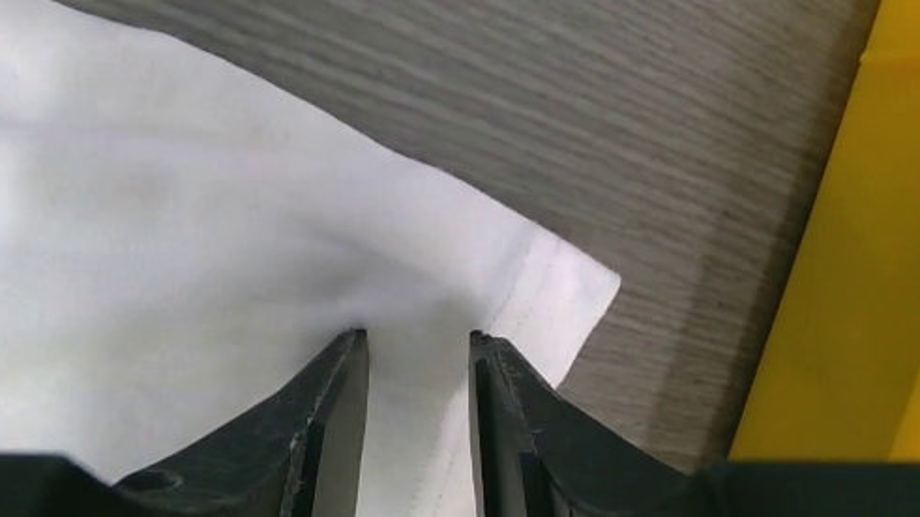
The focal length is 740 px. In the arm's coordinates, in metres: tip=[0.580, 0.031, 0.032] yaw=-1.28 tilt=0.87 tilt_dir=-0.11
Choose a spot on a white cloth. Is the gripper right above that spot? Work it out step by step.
White cloth: pixel (100, 236)
Where the gripper would land: (404, 352)
Error right in the picture ≈ -0.058 m
Error up in the picture ≈ 0.026 m
Picture right, in the arm's axes = (cos(yaw), sin(yaw)) = (cos(-1.28), sin(-1.28)) = (0.287, -0.958)
Picture up, in the arm's axes = (-sin(yaw), cos(yaw)) = (0.958, 0.287)
Move = error right * picture right + error up * picture up = -0.058 * (0.287, -0.958) + 0.026 * (0.958, 0.287) = (0.008, 0.063) m
New position = tip + move = (0.580, 0.031) + (0.008, 0.063) = (0.588, 0.094) m
Length of the move = sqrt(0.008^2 + 0.063^2) = 0.064 m
Lined up (within 0.02 m)? 0.064 >= 0.02, so no
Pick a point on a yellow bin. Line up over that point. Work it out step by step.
Yellow bin: pixel (896, 339)
Where the gripper would land: (404, 352)
Error right in the picture ≈ 0.102 m
Error up in the picture ≈ 0.003 m
Picture right, in the arm's axes = (cos(yaw), sin(yaw)) = (cos(-1.28), sin(-1.28)) = (0.287, -0.958)
Picture up, in the arm's axes = (-sin(yaw), cos(yaw)) = (0.958, 0.287)
Move = error right * picture right + error up * picture up = 0.102 * (0.287, -0.958) + 0.003 * (0.958, 0.287) = (0.032, -0.097) m
New position = tip + move = (0.580, 0.031) + (0.032, -0.097) = (0.612, -0.066) m
Length of the move = sqrt(0.032^2 + (-0.097)^2) = 0.102 m
Lined up before the move (within 0.02 m)? 0.102 >= 0.02, so no
